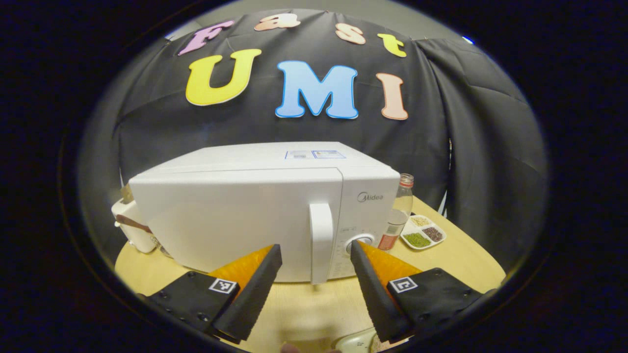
how far away is the white microwave at pixel (235, 215) from point (347, 280) 287 mm.
depth check: point (300, 183) vs point (434, 186), which is farther Point (434, 186).
Given point (363, 120) and the white microwave at pixel (235, 215), return the one farther from the camera. Point (363, 120).
